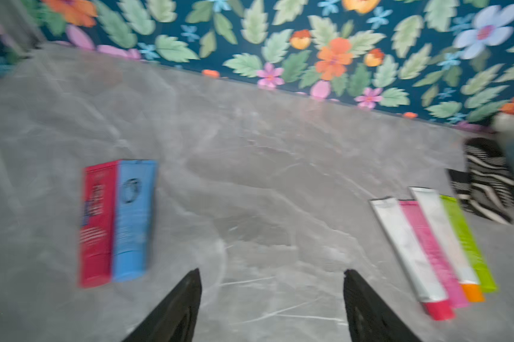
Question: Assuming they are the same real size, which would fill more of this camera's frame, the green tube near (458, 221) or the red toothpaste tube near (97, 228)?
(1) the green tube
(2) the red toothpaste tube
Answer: 2

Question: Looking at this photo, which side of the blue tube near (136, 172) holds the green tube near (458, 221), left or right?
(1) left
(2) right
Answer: 2

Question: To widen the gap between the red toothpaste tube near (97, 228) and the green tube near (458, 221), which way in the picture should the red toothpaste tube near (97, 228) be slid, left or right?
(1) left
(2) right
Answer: 1

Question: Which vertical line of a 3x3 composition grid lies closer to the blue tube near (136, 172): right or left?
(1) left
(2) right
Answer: 1

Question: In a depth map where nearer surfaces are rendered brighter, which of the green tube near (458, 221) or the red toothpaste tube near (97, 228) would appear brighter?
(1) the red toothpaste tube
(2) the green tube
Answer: 1

